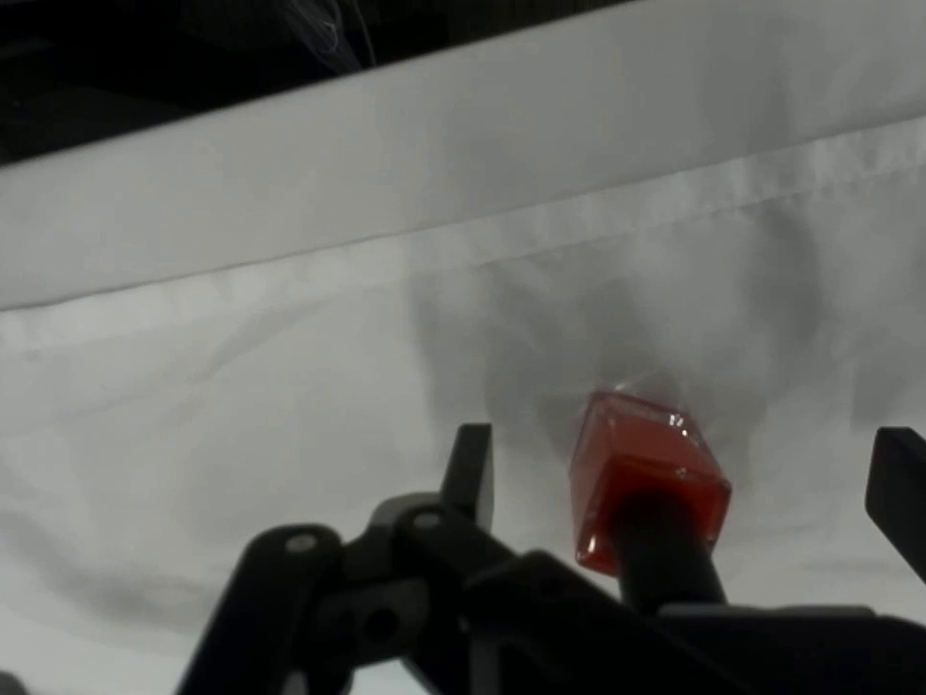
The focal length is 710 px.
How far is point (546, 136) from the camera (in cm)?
16.7
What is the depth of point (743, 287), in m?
0.176
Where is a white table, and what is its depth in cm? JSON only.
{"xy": [267, 386], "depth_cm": 18.2}
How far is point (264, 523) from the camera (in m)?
0.192
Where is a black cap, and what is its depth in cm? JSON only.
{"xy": [667, 569], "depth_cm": 11.9}
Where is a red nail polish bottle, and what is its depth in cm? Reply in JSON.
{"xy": [653, 454], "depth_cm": 14.7}
